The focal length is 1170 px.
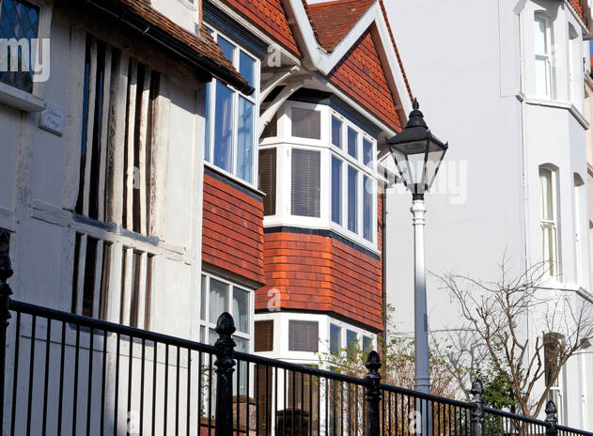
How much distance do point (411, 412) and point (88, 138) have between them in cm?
562

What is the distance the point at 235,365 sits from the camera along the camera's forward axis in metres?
8.25

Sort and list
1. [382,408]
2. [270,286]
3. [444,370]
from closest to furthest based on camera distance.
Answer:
[382,408] < [270,286] < [444,370]

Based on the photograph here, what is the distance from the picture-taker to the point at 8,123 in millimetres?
12792

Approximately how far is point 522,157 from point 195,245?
1280cm

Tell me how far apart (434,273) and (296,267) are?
26.8 ft

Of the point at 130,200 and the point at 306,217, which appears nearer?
the point at 130,200

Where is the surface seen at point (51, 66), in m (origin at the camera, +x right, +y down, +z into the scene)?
(-2.71, -1.69, 13.43)

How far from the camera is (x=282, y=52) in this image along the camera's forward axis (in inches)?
743

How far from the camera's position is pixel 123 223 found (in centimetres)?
1436

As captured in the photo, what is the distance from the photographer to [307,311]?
61.5 ft

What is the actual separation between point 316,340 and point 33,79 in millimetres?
7559

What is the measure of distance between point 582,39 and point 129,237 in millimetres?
18240

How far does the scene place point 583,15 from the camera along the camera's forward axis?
29.6 meters

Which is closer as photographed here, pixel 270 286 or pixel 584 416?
pixel 270 286

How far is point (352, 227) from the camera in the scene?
20.4 metres

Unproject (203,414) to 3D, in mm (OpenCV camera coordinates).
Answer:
(-1002, 2140, 12926)

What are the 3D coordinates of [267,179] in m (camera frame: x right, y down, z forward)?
(-0.47, -0.64, 19.34)

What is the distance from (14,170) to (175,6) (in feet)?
13.3

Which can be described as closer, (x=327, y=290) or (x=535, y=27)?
(x=327, y=290)

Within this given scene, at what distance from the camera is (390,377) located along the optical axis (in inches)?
790

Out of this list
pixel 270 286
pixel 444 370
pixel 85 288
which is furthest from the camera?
pixel 444 370

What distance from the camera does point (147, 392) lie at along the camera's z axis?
14.3 m
